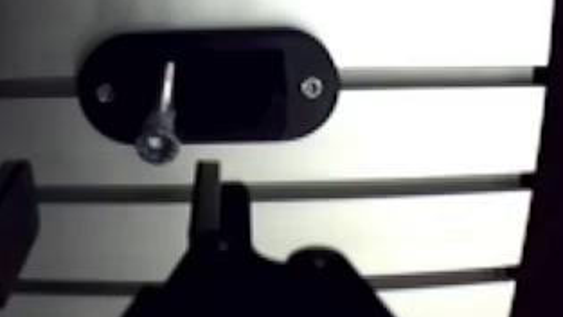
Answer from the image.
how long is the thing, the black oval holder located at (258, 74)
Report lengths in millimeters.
close to 103 mm
